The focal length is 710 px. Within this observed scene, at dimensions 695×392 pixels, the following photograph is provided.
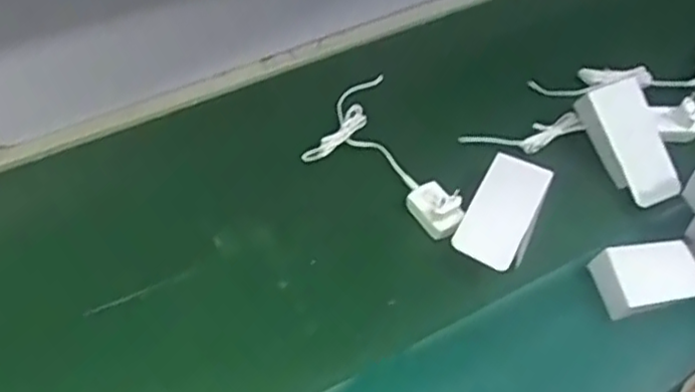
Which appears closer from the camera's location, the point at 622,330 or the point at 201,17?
the point at 622,330

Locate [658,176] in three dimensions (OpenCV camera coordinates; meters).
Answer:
(0.380, -0.024, 0.872)

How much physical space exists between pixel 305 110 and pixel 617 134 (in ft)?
1.232

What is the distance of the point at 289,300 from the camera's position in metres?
0.741

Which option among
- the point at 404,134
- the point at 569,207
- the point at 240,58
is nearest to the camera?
the point at 569,207

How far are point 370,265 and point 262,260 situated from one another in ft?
0.383

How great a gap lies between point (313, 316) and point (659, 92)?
502 millimetres

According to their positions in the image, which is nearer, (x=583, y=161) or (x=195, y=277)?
(x=195, y=277)

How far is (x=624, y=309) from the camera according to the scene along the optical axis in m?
0.696

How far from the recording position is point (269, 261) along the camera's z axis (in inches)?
29.18

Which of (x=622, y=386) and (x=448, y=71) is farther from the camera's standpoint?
(x=448, y=71)

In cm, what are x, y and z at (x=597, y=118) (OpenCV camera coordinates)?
(28.9, -9.0, 82.5)

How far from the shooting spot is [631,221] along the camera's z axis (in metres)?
0.789

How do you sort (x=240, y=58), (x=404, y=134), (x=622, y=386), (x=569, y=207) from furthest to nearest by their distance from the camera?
(x=404, y=134)
(x=240, y=58)
(x=569, y=207)
(x=622, y=386)

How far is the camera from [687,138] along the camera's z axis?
0.868m

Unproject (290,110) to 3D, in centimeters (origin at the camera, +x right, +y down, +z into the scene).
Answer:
(-6.7, -10.2, 84.7)

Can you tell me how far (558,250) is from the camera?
858 millimetres

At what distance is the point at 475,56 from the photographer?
927 millimetres

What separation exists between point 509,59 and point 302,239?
1.168ft

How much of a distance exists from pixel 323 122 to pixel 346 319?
0.241 m

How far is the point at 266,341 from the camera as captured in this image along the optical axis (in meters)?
0.737

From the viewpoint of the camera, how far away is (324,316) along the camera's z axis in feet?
2.452

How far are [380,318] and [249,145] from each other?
0.260 m
